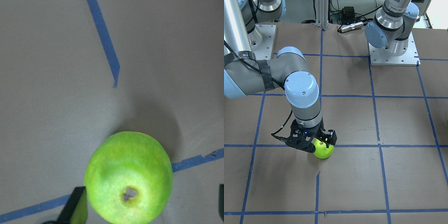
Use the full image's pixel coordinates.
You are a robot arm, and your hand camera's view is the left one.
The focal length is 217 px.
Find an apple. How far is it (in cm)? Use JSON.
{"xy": [129, 177], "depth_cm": 16.4}
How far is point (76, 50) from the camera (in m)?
0.22
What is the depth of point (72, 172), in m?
0.24
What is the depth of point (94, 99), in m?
0.23
